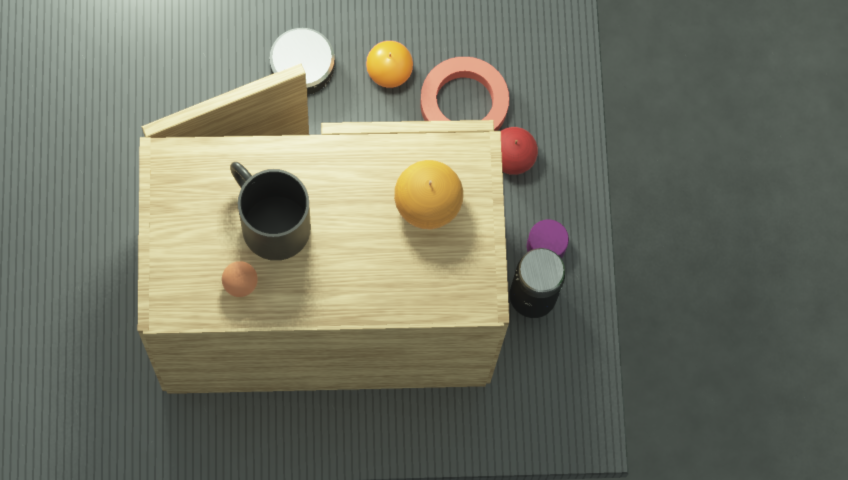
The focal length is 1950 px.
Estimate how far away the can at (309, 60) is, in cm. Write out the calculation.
True size ≈ 8.6 cm
Opposite edges: (276, 41), (332, 74)
Size in pixels = √((332 - 276)² + (74 - 41)²) = 65 px
Depth = focal length · true size / size in pixels = 1950 · 8.6 / 65 = 258.0 cm
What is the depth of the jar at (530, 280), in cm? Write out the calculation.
True size ≈ 5.9 cm
Opposite edges: (514, 275), (560, 290)
Size in pixels = √((560 - 514)² + (290 - 275)²) = 48 px
Depth = focal length · true size / size in pixels = 1950 · 5.9 / 48 = 239.7 cm
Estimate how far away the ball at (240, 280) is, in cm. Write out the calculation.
True size ≈ 3.9 cm
Opposite edges: (240, 261), (240, 296)
Size in pixels = 296 - 261 = 35 px
Depth = focal length · true size / size in pixels = 1950 · 3.9 / 35 = 217.3 cm
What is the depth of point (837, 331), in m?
3.417
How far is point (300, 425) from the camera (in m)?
2.444
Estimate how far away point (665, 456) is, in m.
3.340
